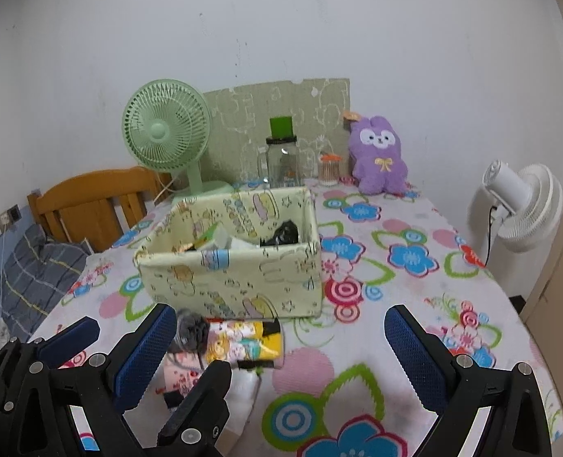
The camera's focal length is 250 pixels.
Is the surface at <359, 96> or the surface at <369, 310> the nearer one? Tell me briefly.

The nearer one is the surface at <369, 310>.

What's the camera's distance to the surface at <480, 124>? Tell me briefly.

0.549 m.

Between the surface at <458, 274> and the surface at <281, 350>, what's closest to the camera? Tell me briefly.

I'd say the surface at <281, 350>.

